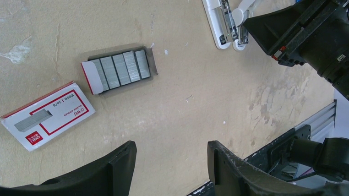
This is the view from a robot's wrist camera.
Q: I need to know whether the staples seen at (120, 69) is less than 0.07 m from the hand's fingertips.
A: no
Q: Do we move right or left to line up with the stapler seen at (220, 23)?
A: From what I can see, right.
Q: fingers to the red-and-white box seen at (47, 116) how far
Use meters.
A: Close to 0.129 m.
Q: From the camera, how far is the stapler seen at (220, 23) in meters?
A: It's about 0.309 m away.
